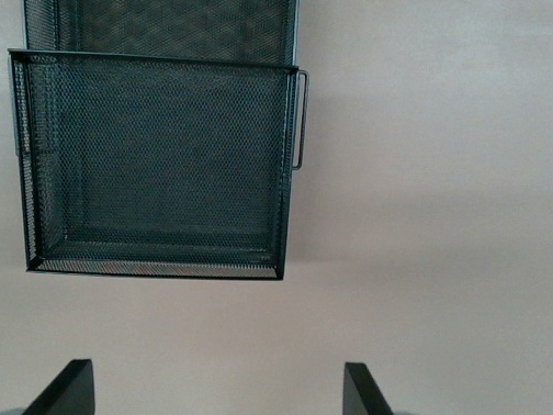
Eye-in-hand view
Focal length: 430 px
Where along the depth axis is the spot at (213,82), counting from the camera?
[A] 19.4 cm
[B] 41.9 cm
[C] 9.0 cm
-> B
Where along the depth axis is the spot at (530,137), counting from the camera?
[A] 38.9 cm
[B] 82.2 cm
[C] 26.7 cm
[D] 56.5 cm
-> D
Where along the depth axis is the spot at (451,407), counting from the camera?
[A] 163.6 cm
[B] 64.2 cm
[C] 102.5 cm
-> B
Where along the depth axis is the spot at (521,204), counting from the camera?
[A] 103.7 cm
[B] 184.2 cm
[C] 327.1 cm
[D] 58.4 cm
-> D
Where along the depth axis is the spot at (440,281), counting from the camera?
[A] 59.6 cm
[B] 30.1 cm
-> A
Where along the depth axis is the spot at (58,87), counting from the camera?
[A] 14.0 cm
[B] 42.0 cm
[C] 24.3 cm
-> B
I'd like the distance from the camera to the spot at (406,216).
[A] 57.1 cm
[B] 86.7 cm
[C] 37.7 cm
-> A
